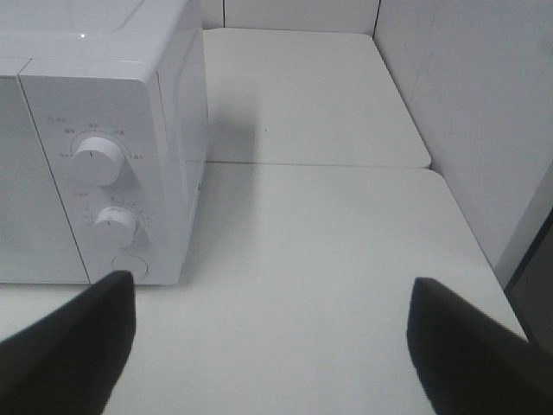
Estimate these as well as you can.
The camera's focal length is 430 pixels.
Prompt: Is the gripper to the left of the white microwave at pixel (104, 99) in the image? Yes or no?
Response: no

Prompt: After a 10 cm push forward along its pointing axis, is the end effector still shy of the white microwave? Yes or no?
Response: yes

